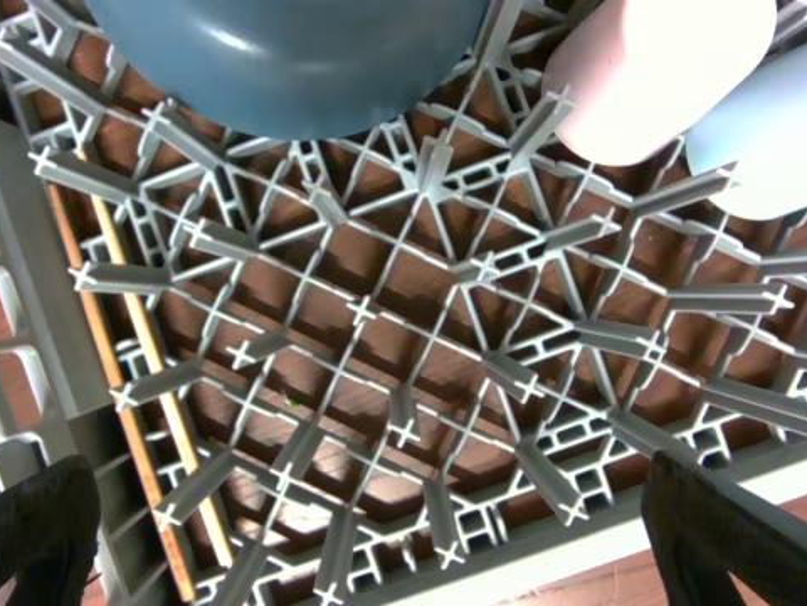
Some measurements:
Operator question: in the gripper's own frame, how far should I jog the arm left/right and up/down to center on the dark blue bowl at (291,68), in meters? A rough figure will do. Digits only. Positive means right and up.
-0.04, 0.06
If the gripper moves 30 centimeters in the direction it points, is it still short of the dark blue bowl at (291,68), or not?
no
